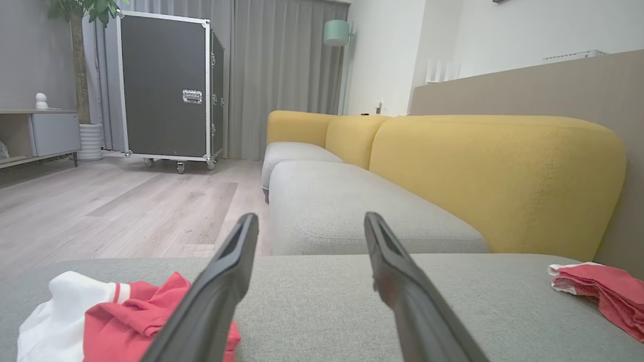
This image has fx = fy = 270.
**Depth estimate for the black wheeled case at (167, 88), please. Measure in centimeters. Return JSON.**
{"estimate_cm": 225.2}

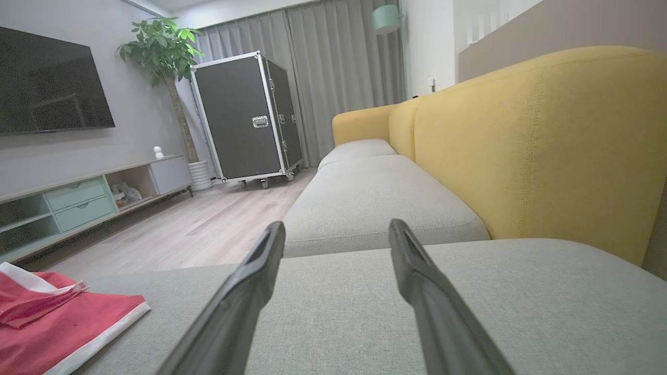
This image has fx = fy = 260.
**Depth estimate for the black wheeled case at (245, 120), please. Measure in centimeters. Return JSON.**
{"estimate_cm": 254.0}

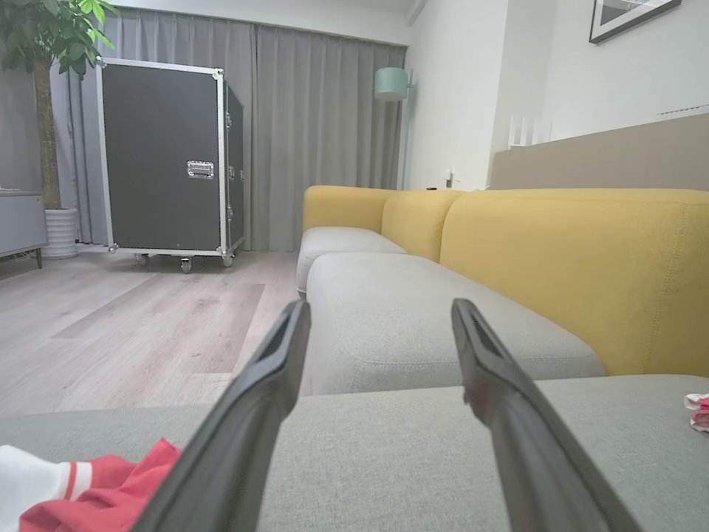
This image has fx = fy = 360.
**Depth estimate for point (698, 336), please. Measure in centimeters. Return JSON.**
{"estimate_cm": 65.0}

